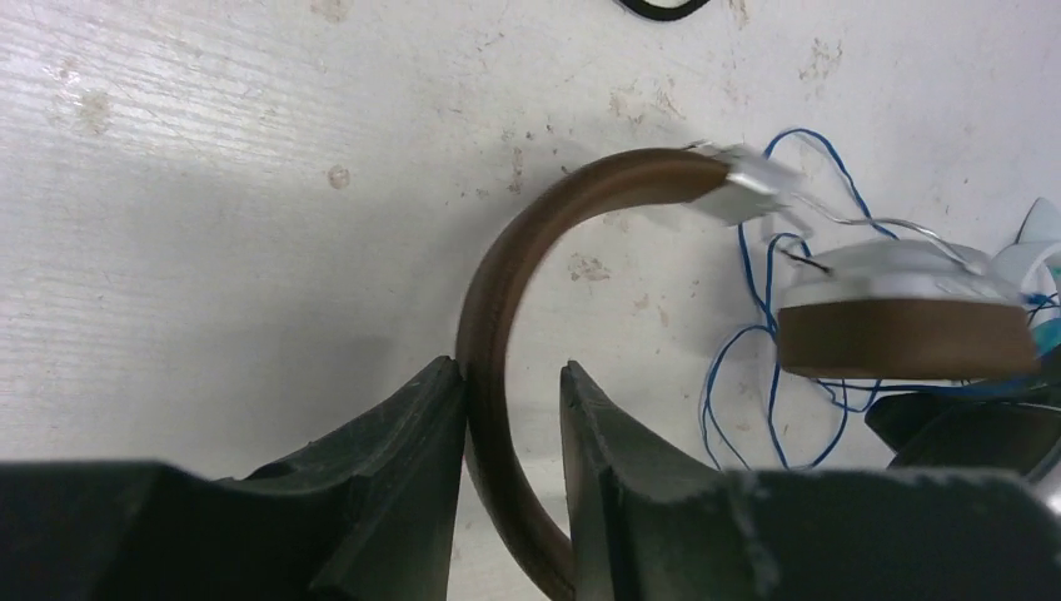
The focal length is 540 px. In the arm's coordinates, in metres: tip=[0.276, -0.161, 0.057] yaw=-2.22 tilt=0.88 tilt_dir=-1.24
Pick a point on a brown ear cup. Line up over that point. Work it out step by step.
Brown ear cup: at (896, 338)
Where the gripper would land: (439, 334)
Offset right in the image ≈ 0.124 m
Offset up in the image ≈ 0.002 m
Image right, in the arm's axes = (cos(yaw), sin(yaw)) = (cos(-2.22), sin(-2.22)) = (-0.605, -0.797)
Image up, in the arm's axes = (-sin(yaw), cos(yaw)) = (0.797, -0.605)
Move = offset right × image right + offset up × image up = 0.124 × (-0.605, -0.797) + 0.002 × (0.797, -0.605) = (-0.073, -0.100) m
Target = tip + move = (0.276, -0.161) + (-0.073, -0.100) = (0.203, -0.261) m
Distance to move = √((-0.073)² + (-0.100)²) = 0.124 m
Lined up before moving (within 0.02 m)? 0.124 ≥ 0.02, so no
